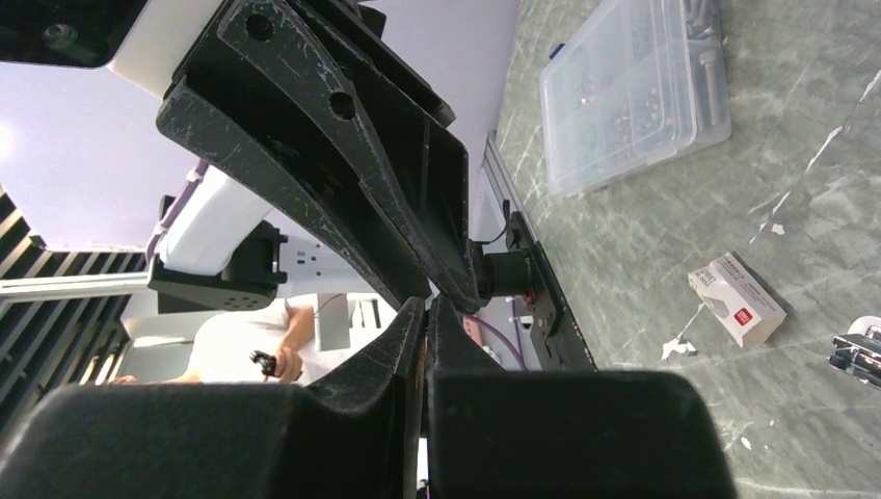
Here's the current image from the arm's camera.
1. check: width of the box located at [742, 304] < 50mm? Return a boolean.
True
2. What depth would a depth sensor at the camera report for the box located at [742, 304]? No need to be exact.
Approx. 269mm.
